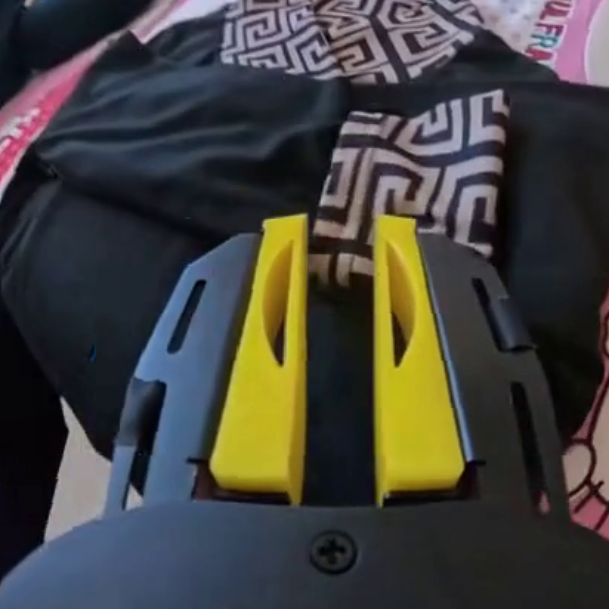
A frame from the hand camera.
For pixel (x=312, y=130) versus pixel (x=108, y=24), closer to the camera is pixel (x=312, y=130).
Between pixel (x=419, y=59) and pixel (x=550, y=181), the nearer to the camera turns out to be pixel (x=550, y=181).
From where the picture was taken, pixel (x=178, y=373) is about 7.9 centimetres away.
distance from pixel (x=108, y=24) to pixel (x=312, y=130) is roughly 46.9 centimetres
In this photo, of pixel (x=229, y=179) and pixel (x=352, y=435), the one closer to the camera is pixel (x=352, y=435).
